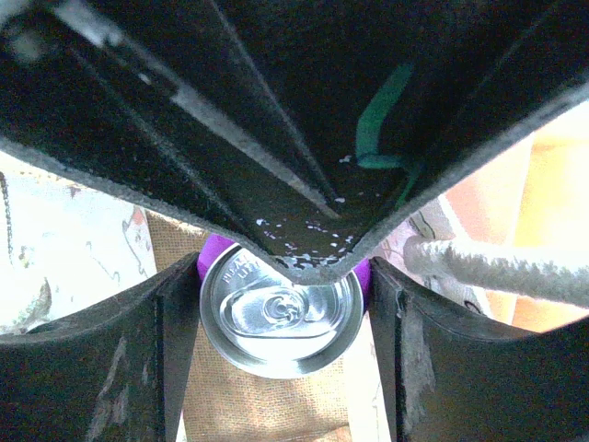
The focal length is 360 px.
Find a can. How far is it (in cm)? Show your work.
Pixel: (279, 329)
Opposite edges: (200, 298), (355, 335)
Size in the image = sqrt((355 - 200)**2 + (335 - 298)**2) = 159 px
True size ~ 5.2 cm
Distance from the camera = focal length * true size / size in the image = 360 * 5.2 / 159 = 11.8 cm
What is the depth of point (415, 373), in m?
0.09
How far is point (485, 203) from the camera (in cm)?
18.8
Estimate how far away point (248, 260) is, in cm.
11.8
